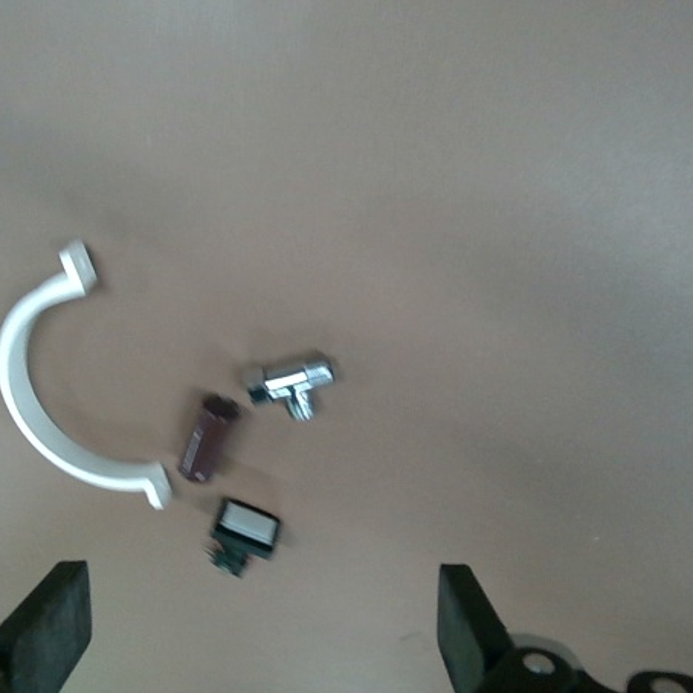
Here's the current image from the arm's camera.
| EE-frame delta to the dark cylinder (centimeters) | 5 to the left; 1 up; 25 forward |
